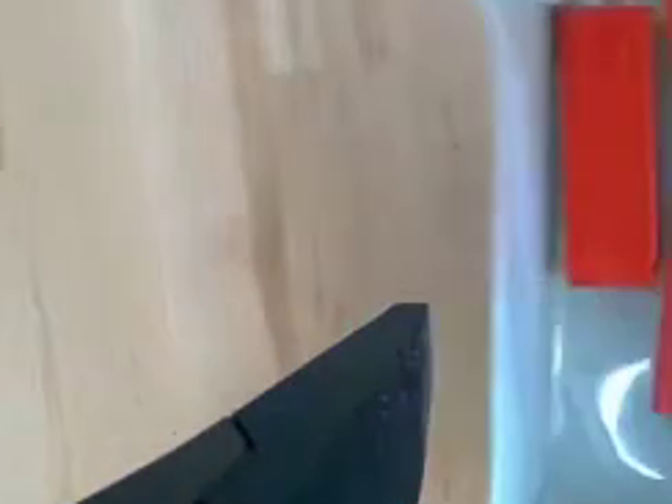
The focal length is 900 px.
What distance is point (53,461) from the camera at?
32.9 cm.
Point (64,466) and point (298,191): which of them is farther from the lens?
Point (64,466).
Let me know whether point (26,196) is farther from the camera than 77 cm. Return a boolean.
False
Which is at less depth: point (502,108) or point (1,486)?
Point (502,108).
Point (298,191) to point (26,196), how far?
9.3 cm.
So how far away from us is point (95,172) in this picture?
30.2 cm.
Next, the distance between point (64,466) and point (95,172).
10.0 cm.
